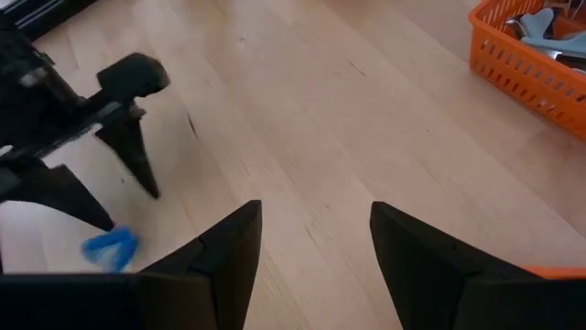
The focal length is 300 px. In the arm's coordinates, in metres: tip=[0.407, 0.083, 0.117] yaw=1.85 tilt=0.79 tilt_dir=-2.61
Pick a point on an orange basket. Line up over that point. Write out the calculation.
Orange basket: at (536, 79)
Going straight down, the gripper lands at: (347, 252)
Gap right in the picture ~ 0.145 m
Gap up in the picture ~ 0.113 m
Picture right, in the arm's axes = (cos(yaw), sin(yaw)) = (cos(1.85), sin(1.85)) = (-0.276, 0.961)
Picture up, in the arm's axes = (-sin(yaw), cos(yaw)) = (-0.961, -0.276)
Move = gap right * picture right + gap up * picture up = 0.145 * (-0.276, 0.961) + 0.113 * (-0.961, -0.276) = (-0.149, 0.108) m
Goal = tip + move = (0.407, 0.083) + (-0.149, 0.108) = (0.258, 0.191) m
Length of the move = sqrt((-0.149)**2 + 0.108**2) = 0.184 m
Already lined up (within 0.02 m)? 0.184 >= 0.02, so no
